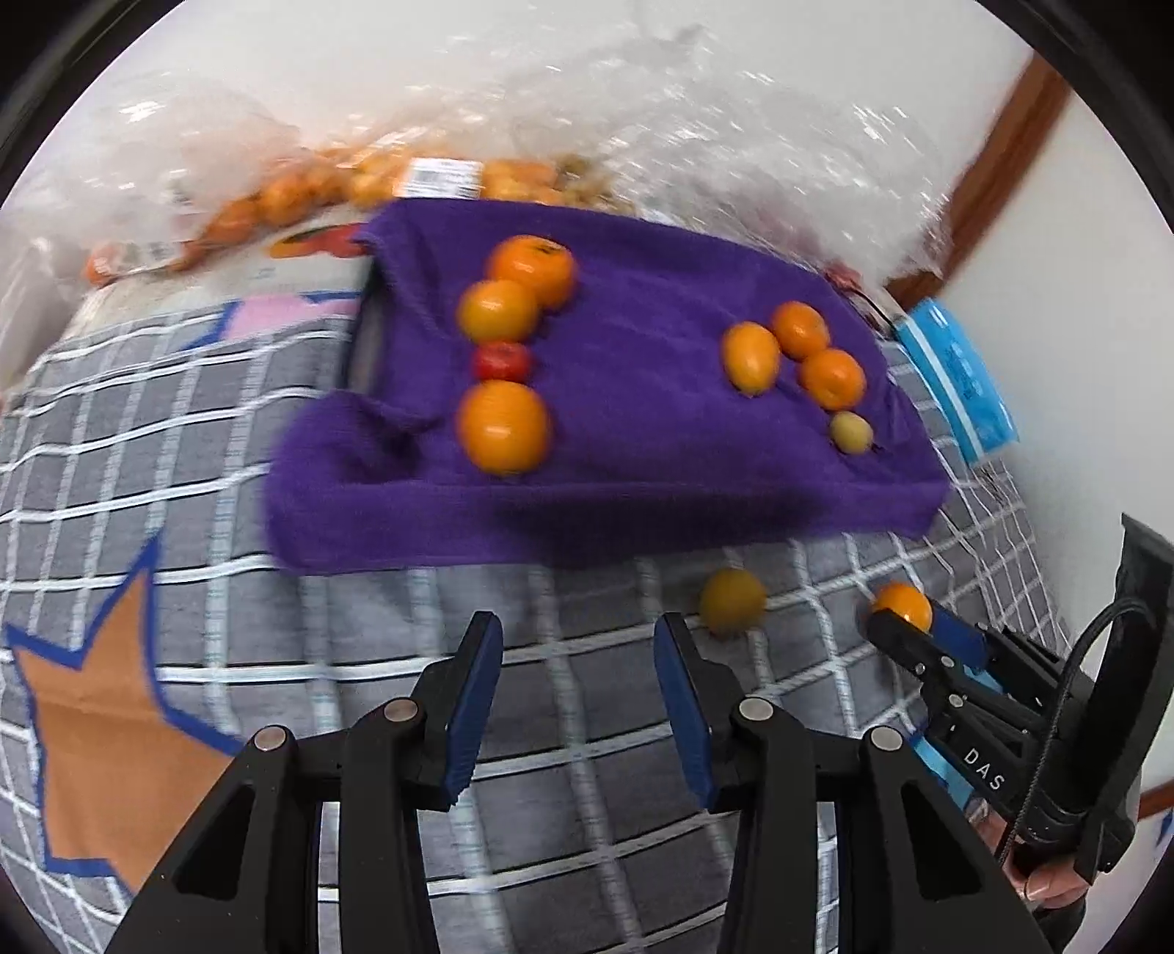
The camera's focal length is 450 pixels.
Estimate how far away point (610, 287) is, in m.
0.253
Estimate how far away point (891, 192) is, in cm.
22.2
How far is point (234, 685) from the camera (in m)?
0.110
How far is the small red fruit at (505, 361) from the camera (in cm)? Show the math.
Actual span ≈ 2.6 cm
Opposite edges: (472, 359), (532, 363)
Span in pixels = sqrt((532 - 472)^2 + (363 - 359)^2) = 60 px
Depth = focal length * actual span / span in pixels = 450 * 2.6 / 60 = 19.5 cm
